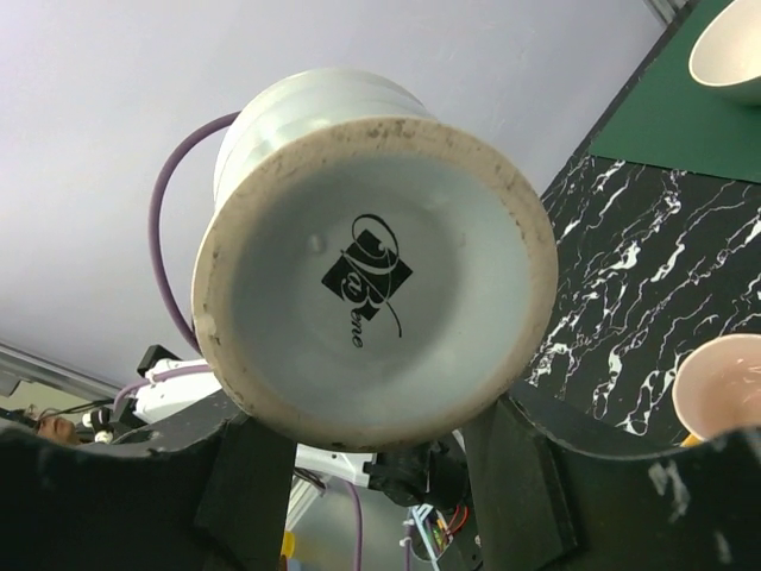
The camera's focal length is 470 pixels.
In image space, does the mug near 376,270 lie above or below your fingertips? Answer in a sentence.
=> The mug near 376,270 appears above the fingertips in the shot.
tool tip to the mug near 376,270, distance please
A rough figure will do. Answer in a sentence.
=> The separation between the fingertips and the mug near 376,270 measures 6 centimetres.
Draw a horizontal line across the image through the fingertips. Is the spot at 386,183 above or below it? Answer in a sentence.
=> The spot at 386,183 appears above the fingertips in the image.
